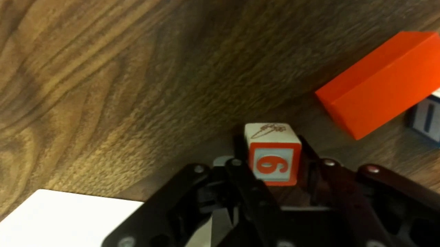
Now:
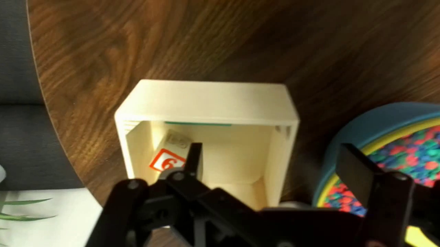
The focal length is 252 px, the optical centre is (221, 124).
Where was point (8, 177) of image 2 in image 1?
out of view
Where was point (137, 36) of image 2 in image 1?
[37, 144]
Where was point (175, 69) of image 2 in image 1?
[82, 182]
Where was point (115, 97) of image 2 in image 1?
[5, 204]
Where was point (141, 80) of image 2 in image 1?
[38, 190]
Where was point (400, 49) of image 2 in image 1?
hidden
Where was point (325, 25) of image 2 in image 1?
hidden
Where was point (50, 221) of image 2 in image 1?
out of view
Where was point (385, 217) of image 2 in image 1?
on the gripper
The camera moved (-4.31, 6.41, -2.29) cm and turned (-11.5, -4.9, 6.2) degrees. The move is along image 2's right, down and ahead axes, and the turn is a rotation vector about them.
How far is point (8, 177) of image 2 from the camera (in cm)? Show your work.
In image 1: out of view, so can't triangulate
Depth by eye ~ 97.9 cm
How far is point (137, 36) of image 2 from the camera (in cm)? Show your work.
In image 1: (37, 144)
Lens distortion: small
Corrected for the turn = (37, 144) rotated by (11.5, 4.9, -6.2) degrees = (69, 111)
Shift in y = 111 - 36 = 75 px
Pixels from centre = 111 - 124 = -13 px
Depth = (focal length * move down - pixels from centre * move ahead) / shift = (252 * 6.41 - (-13) * (-2.29)) / 75 = (1615.32 - 29.77) / 75 = 1585.55 / 75 = 21.1 cm
